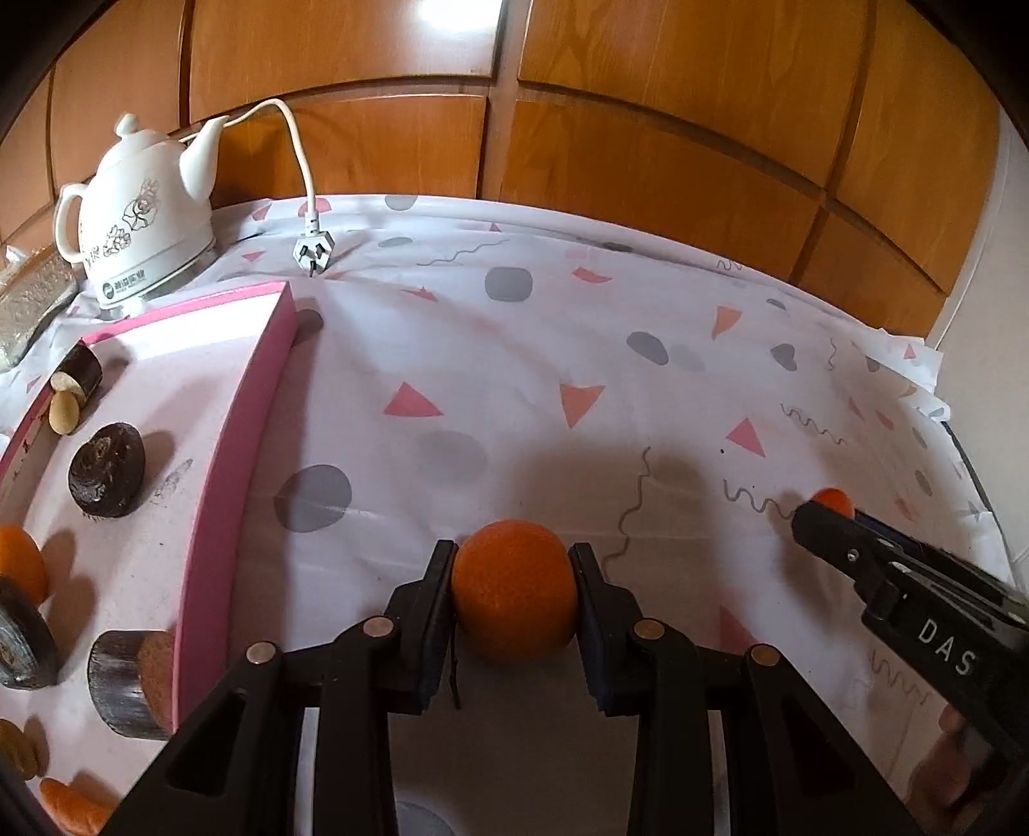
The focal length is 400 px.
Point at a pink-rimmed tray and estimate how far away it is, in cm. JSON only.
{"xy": [191, 373], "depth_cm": 16.5}
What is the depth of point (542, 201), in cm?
34.7
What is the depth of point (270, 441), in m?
0.14
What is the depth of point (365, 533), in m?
0.13
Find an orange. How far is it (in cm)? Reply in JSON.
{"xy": [512, 582], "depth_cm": 9.0}
